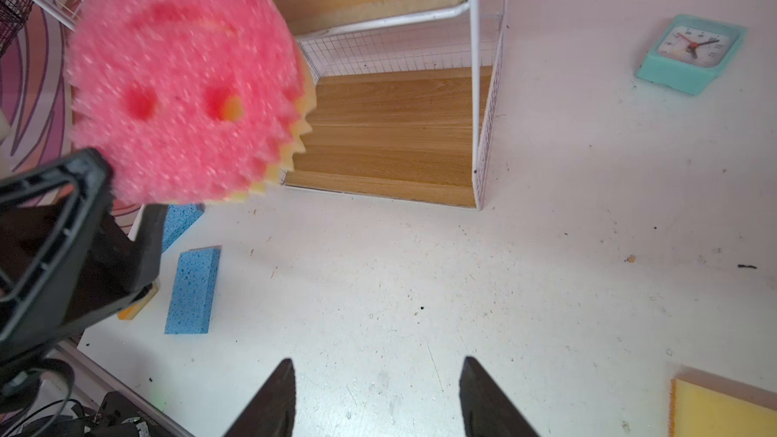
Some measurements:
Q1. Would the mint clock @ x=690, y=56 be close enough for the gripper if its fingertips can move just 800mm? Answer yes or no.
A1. yes

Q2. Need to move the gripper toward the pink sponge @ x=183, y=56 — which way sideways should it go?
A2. left

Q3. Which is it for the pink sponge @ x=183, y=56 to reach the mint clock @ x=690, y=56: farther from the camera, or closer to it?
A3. farther

